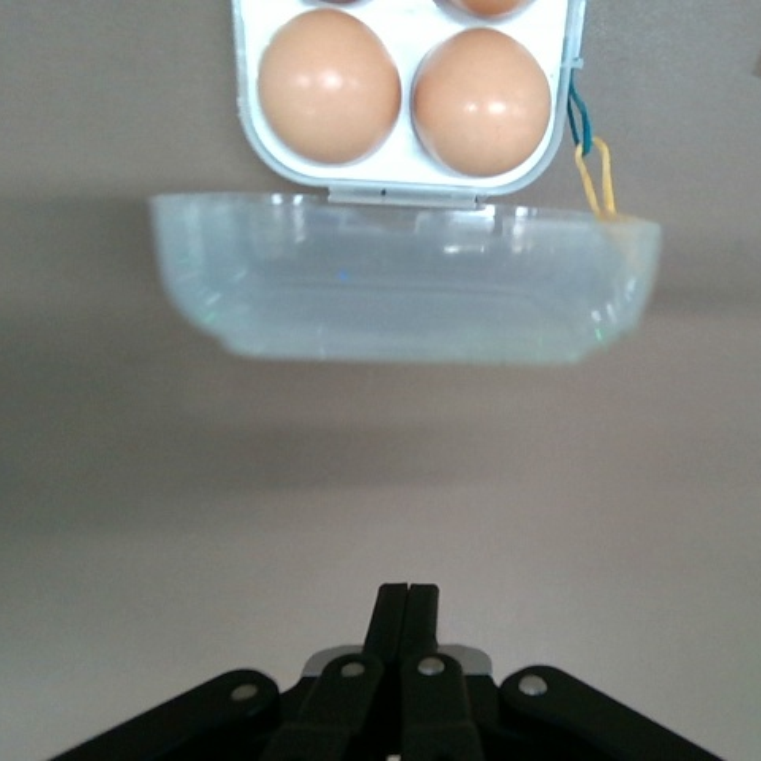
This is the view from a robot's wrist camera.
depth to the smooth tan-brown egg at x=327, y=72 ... 17.1 cm
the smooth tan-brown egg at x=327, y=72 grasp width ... 4.2 cm
